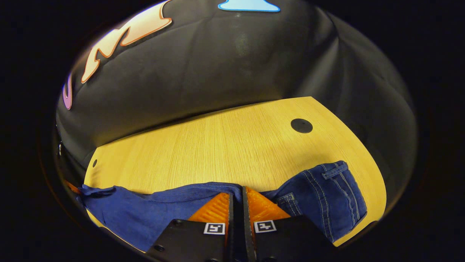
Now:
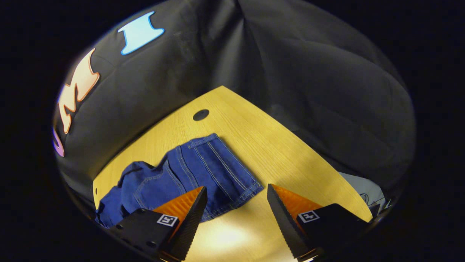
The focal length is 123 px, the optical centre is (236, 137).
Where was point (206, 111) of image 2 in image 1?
[308, 124]
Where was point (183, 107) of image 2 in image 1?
[265, 103]
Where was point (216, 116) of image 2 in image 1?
[323, 135]
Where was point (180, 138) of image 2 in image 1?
[278, 148]
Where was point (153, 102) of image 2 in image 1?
[236, 82]
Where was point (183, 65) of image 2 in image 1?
[289, 57]
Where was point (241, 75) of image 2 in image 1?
[326, 91]
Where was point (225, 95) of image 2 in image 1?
[322, 111]
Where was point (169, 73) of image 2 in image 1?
[272, 57]
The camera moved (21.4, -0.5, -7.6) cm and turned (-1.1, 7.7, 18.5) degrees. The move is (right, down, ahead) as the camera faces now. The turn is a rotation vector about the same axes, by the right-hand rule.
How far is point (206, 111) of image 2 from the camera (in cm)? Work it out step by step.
Same point in image 1: (308, 124)
Lens distortion: too large to triangulate
Estimated depth ≈ 37.2 cm
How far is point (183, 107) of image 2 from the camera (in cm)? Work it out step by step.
Same point in image 1: (265, 103)
Lens distortion: too large to triangulate
Estimated depth ≈ 43.9 cm
